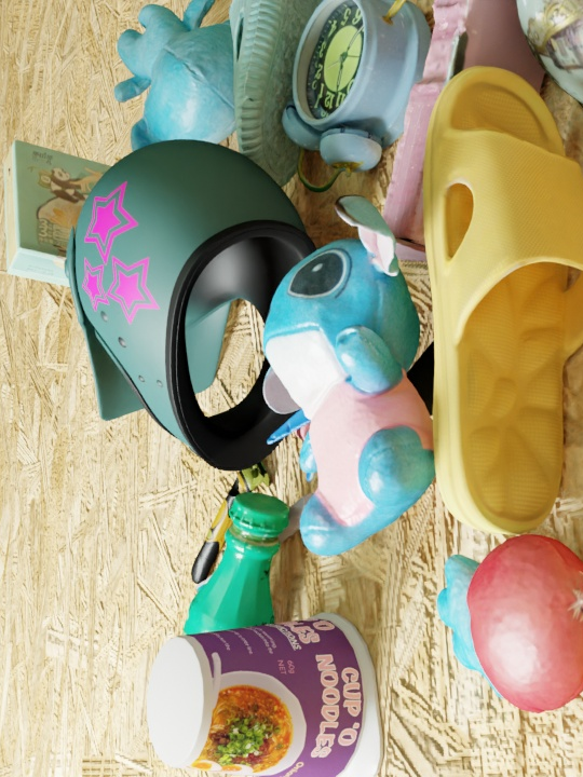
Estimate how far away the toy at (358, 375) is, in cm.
60.1
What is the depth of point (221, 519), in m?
0.845
